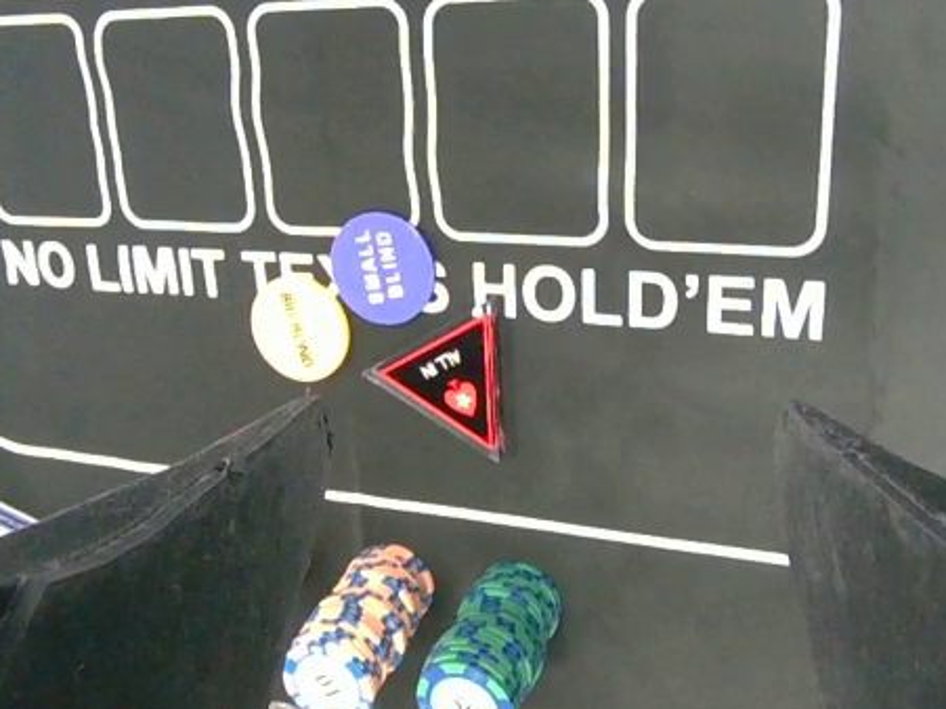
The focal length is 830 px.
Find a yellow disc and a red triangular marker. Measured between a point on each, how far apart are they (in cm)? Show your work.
Yellow disc: pixel (298, 324), depth: about 36.5 cm
Red triangular marker: pixel (443, 376), depth: about 34.6 cm
Gap in the image plane: about 7.0 cm
Depth gap = 36.5 - 34.6 = 1.9 cm
Straight-line distance = sqrt(gap in the image plane^2 + depth gap^2) = sqrt(7.0^2 + 1.9^2) = 7.3 cm
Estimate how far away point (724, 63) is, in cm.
28.6
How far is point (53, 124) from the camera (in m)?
0.38
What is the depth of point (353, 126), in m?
0.33
